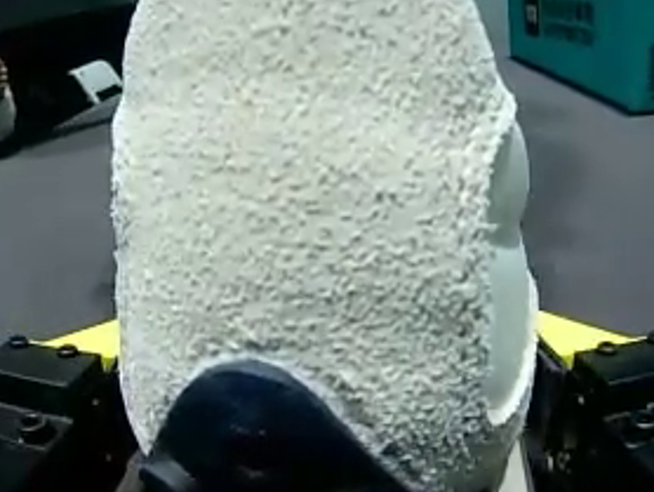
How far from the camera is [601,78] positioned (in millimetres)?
406

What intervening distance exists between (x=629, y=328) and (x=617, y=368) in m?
0.096

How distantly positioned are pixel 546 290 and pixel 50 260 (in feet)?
0.785

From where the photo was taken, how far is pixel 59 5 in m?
2.288

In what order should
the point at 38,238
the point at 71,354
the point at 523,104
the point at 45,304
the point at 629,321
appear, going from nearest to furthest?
the point at 71,354
the point at 629,321
the point at 45,304
the point at 38,238
the point at 523,104

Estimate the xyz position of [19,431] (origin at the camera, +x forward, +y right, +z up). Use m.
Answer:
(0.063, -0.046, -0.031)

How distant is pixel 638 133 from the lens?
1.057 feet

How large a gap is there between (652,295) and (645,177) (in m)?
0.127

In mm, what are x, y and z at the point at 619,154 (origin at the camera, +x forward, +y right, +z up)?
(292, 198, 53)

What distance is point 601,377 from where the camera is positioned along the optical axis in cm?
7.2

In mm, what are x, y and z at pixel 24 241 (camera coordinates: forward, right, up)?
(262, -181, -6)

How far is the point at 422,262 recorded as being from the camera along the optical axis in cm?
5.7

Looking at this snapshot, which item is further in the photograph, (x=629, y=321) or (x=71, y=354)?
(x=629, y=321)

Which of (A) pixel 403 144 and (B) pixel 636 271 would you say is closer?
(A) pixel 403 144

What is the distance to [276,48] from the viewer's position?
2.23 inches

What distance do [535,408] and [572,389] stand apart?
12mm

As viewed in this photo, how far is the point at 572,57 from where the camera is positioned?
1.502ft

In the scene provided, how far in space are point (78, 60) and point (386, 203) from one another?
9.384ft

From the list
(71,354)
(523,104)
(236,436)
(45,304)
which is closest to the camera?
(236,436)

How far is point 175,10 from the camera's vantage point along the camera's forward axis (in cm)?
5.9

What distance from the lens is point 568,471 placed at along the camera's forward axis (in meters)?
0.079

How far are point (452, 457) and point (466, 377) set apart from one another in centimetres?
1.2

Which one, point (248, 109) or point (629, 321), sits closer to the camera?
point (248, 109)
